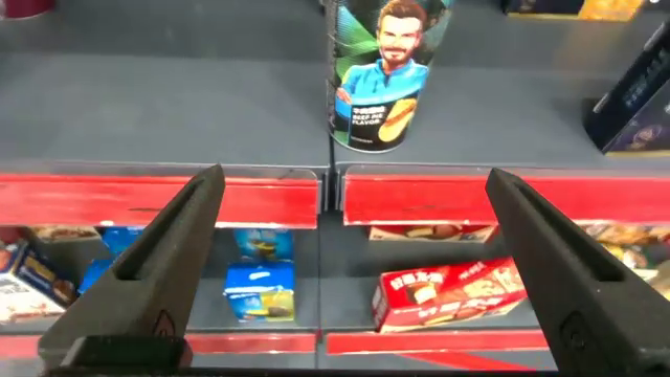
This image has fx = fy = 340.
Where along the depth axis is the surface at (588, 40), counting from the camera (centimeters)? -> Around 39.3 cm.
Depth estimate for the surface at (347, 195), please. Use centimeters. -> Around 25.6 cm.
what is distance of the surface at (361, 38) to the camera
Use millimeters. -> Around 198 mm.
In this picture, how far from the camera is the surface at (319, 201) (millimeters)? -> Around 256 mm.
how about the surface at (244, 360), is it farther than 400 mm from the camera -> Yep.
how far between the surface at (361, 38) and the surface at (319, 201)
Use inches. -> Around 4.6 in.
